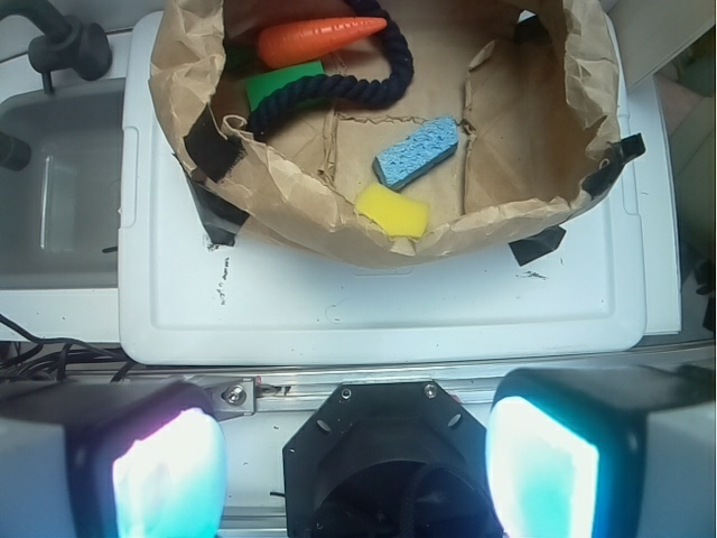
- dist the white plastic lid at (x=391, y=302) to point (x=33, y=39)? Don't guess: give 'skip' if it isn't shown.
- 37.6 cm.
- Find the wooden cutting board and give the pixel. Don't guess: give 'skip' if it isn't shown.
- skip
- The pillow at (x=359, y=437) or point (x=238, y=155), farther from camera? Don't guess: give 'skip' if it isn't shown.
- skip
